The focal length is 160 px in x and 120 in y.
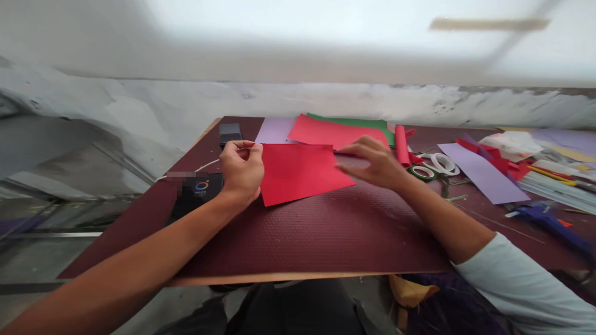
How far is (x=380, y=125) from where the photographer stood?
0.583 m

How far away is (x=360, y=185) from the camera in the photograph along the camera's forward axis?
357 millimetres

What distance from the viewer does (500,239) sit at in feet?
0.668

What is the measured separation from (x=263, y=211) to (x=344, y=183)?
0.189m

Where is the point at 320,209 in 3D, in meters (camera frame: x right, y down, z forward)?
(0.044, 0.107, 0.300)

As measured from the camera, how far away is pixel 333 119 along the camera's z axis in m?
0.571

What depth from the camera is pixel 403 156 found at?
0.425 metres

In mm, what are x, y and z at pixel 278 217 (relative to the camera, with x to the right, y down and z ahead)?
(-35, 120, 283)

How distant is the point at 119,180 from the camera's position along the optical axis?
39.07 inches

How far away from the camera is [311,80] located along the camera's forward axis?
1.738ft

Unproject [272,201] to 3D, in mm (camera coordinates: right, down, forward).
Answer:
(-47, 82, 282)

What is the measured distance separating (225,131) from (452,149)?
686 mm

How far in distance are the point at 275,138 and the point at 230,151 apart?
259 mm

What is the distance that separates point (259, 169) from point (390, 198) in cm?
28.2

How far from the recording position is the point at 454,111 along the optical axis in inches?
26.12

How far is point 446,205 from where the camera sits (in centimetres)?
23.5
